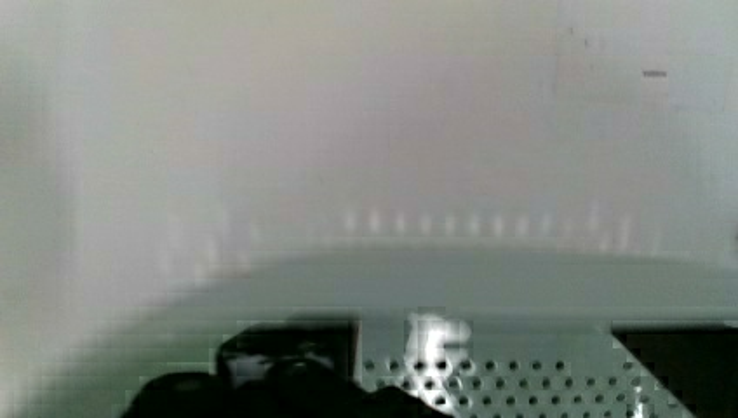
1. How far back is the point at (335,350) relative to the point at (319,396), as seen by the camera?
21 mm
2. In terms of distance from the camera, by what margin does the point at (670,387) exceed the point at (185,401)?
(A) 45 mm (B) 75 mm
(A) 45 mm
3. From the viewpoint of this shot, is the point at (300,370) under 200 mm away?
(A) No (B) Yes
(B) Yes
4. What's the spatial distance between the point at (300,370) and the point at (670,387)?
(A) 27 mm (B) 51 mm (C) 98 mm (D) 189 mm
(C) 98 mm
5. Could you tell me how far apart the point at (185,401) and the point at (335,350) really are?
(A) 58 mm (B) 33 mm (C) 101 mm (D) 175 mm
(B) 33 mm
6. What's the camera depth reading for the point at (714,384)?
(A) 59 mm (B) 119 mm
(B) 119 mm
